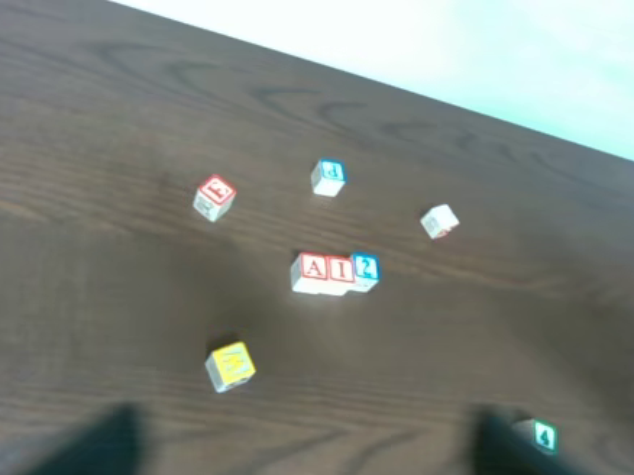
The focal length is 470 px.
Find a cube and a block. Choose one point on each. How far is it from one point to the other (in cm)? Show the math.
Cube: at (216, 193), depth ≈ 47.9 cm
Block: at (229, 364), depth ≈ 39.8 cm
Gap across the image ≈ 15.8 cm
Depth gap = 47.9 - 39.8 = 8.1 cm
Total distance = √(gap across the image² + depth gap²) = √(15.8² + 8.1²) = 17.8 cm
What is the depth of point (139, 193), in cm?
48.0
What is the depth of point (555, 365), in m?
0.582
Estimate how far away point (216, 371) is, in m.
0.398
